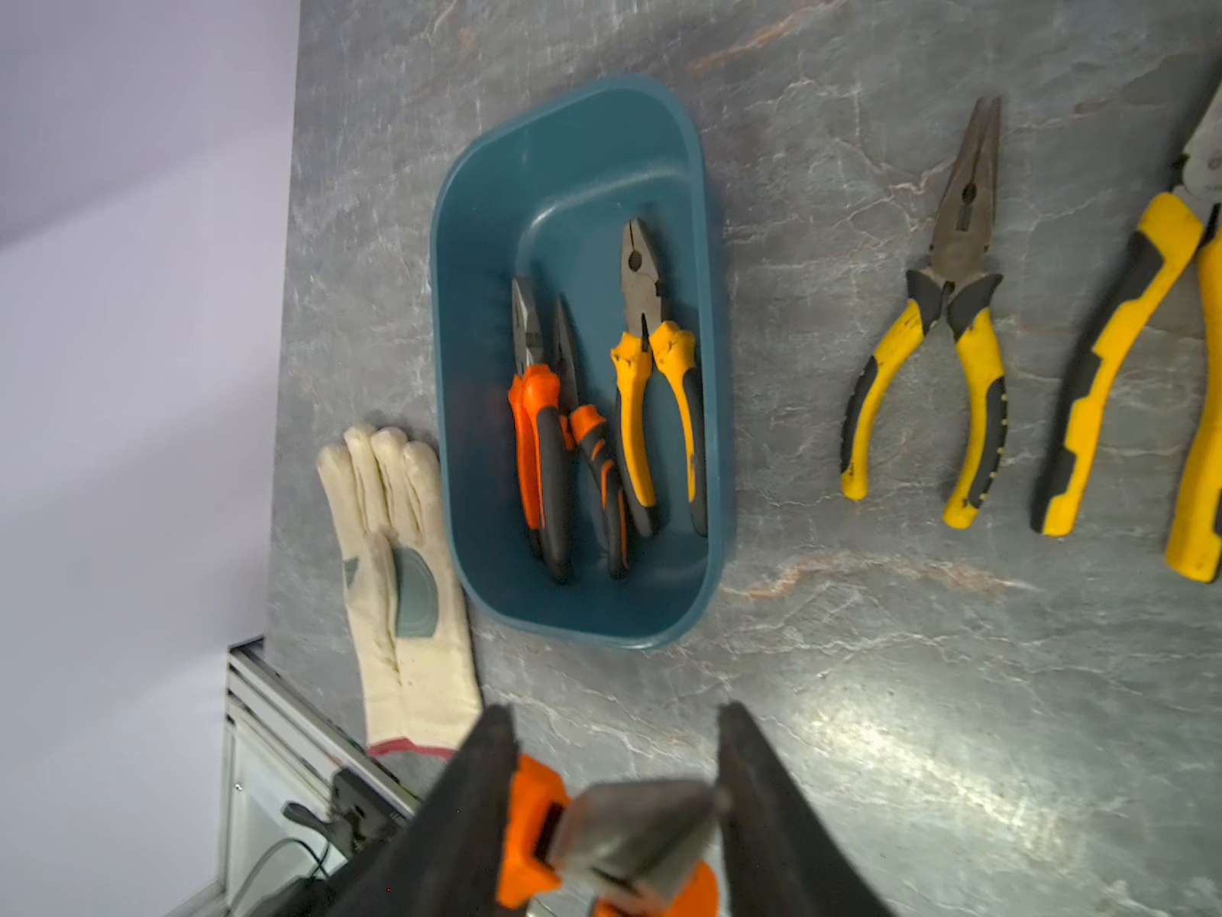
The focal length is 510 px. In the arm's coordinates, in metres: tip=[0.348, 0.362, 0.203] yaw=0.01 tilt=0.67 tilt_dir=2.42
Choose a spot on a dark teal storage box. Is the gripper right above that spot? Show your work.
Dark teal storage box: at (561, 159)
Where the gripper would land: (803, 543)
Error right in the image ~ -0.125 m
Error up in the image ~ 0.191 m
Image right, in the arm's axes = (cos(yaw), sin(yaw)) = (cos(0.01), sin(0.01)) = (1.000, 0.010)
Image up, in the arm's axes = (-sin(yaw), cos(yaw)) = (-0.010, 1.000)
Move = error right * image right + error up * image up = -0.125 * (1.000, 0.010) + 0.191 * (-0.010, 1.000) = (-0.127, 0.190) m
Goal = tip + move = (0.348, 0.362) + (-0.127, 0.190) = (0.221, 0.552) m
Length of the move = sqrt((-0.127)**2 + 0.190**2) = 0.229 m
Lined up (within 0.02 m)? 0.229 >= 0.02, so no
